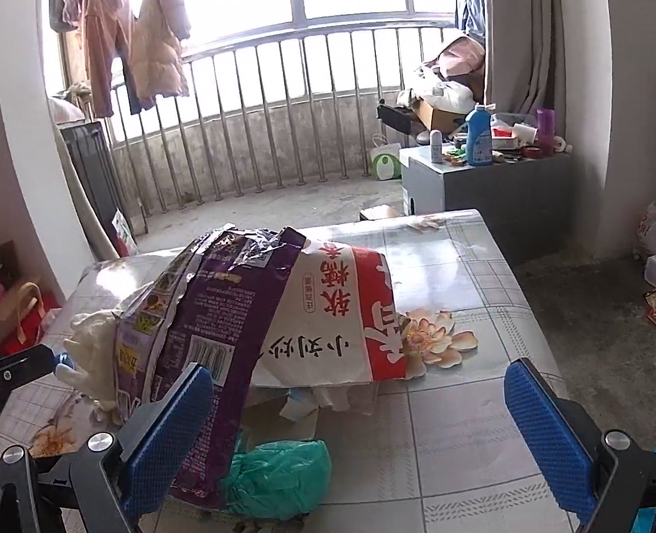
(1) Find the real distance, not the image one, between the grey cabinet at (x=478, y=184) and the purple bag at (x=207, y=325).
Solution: 1030 mm
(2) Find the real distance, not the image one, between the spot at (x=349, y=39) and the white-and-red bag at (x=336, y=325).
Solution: 2272 mm
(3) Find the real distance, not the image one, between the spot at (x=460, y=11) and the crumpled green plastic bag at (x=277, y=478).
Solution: 2443 mm
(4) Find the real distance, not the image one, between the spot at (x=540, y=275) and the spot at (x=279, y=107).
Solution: 1862 mm
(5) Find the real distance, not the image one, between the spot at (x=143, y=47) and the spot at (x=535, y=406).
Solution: 1988 mm
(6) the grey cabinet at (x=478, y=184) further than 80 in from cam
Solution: no
